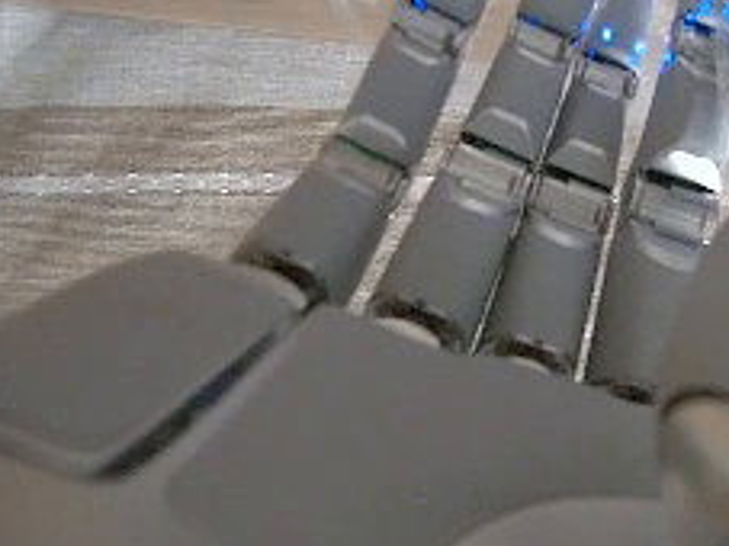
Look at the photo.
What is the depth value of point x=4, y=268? 555 mm.
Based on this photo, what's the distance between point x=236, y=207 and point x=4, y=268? I'd say 144 mm.
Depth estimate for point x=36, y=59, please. Around 551 mm.
